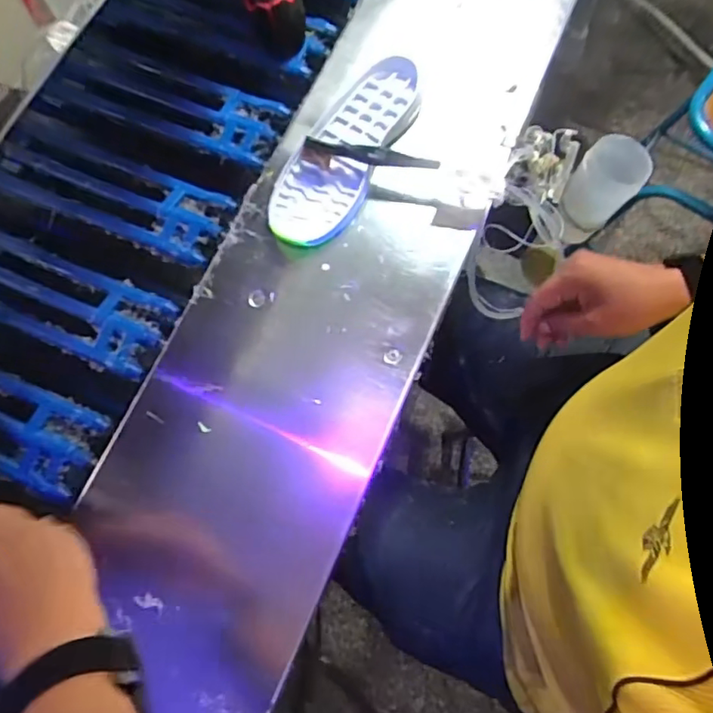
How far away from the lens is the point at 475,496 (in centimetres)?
63.9

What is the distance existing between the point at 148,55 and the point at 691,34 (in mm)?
1417

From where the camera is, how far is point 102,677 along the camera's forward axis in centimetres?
31.2

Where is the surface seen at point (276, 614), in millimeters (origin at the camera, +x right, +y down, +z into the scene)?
(-93, 298, 653)

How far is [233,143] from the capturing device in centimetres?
67.1

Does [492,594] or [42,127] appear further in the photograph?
[42,127]

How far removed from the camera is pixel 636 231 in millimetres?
1317

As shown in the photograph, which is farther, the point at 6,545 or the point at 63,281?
the point at 63,281

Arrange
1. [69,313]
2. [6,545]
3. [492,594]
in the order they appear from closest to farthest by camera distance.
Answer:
[6,545] → [492,594] → [69,313]

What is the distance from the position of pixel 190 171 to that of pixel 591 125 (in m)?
1.099

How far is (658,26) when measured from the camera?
1.435 meters

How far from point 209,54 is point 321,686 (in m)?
1.093

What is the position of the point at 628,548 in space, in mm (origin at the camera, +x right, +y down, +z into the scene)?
(132, 93, 275)

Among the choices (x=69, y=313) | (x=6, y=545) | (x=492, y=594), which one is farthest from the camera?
(x=69, y=313)

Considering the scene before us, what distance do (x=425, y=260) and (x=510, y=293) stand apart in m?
0.181

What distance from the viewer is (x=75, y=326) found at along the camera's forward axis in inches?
24.26

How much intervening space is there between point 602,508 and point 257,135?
1.828ft

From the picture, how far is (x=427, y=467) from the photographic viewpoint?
1176 mm

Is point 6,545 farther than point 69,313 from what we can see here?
No

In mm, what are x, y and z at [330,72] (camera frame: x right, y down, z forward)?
(-30, -326, 651)

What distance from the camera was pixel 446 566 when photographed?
576 mm

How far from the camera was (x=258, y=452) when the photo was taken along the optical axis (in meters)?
0.811

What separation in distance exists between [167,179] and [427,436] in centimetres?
75.9
